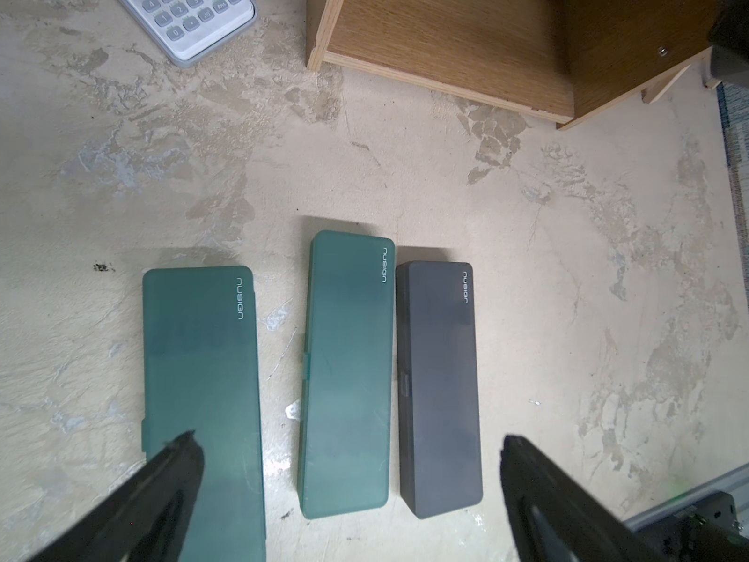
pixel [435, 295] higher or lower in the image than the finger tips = higher
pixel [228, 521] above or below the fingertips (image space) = below
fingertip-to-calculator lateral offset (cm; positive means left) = 11.8
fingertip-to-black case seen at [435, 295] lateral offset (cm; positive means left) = -7.0
